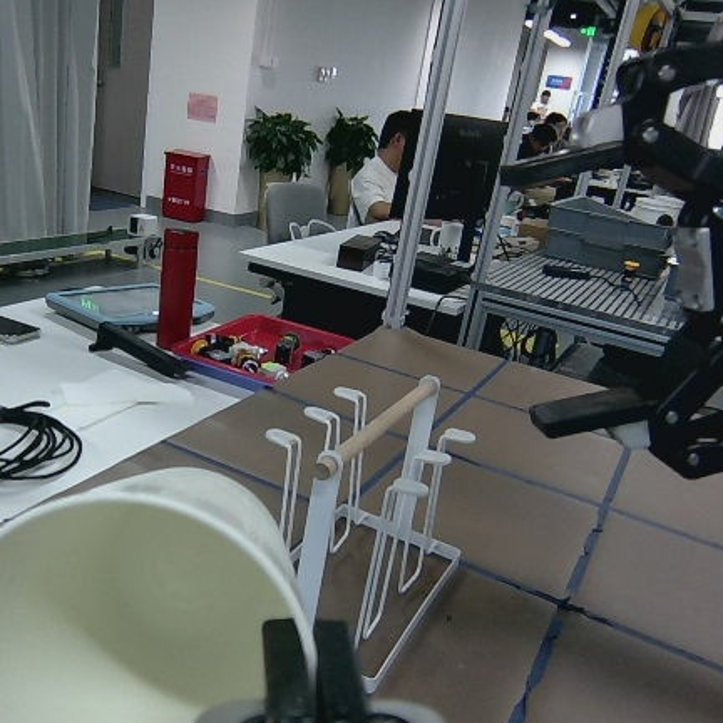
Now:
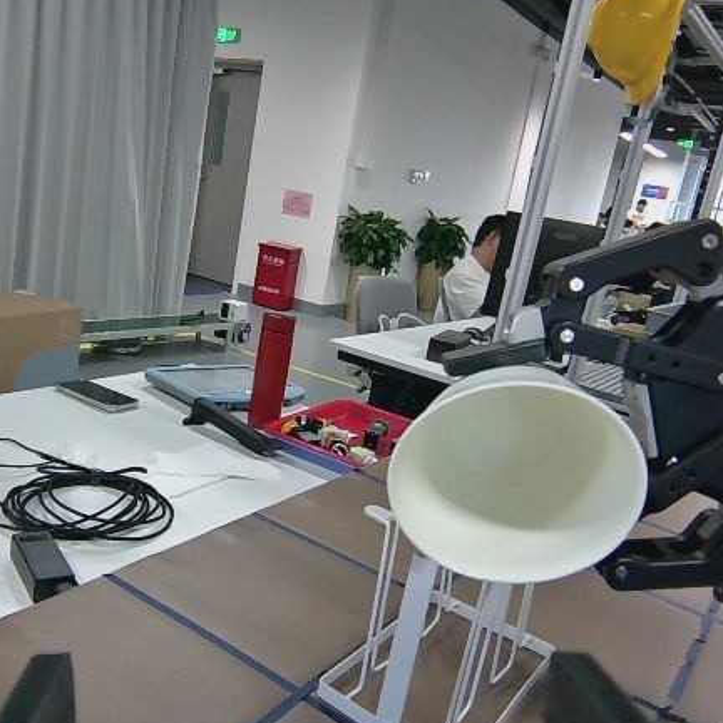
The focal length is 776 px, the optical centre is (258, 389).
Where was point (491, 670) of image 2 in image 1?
[399, 579]
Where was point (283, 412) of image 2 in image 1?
[193, 331]
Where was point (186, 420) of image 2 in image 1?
[92, 347]
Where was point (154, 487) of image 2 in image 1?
[60, 420]
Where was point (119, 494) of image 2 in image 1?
[23, 430]
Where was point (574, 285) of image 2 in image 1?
moved
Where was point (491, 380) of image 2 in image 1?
moved
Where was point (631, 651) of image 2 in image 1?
[533, 547]
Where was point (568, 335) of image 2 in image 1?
moved
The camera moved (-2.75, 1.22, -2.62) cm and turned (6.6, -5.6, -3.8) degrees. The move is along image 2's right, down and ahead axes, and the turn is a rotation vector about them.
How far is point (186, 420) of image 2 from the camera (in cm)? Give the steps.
Same point in image 1: (92, 347)
Lens distortion: small
Without the rotation = (92, 347) rotated by (-6.6, 5.6, 3.8) degrees = (170, 428)
Shift in x = 170 - 186 = -16 px
Pixels from centre = 170 - 258 = -88 px
Depth = (focal length * move right - pixels from centre * move ahead) / shift = (776 * (-2.75) - (-88) * (-2.62)) / (-16) = (-2134 - 230.56) / (-16) = -2364.56 / (-16) = 147.8 cm
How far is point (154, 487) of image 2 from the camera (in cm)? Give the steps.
Same point in image 1: (60, 420)
Lens distortion: small
Without the rotation = (60, 420) rotated by (-6.6, 5.6, 3.8) degrees = (133, 498)
Shift in x = 133 - 154 = -21 px
Pixels from centre = 133 - 258 = -125 px
Depth = (focal length * move right - pixels from centre * move ahead) / shift = (776 * (-2.75) - (-125) * (-2.62)) / (-21) = (-2134 - 327.5) / (-21) = -2461.5 / (-21) = 117.2 cm
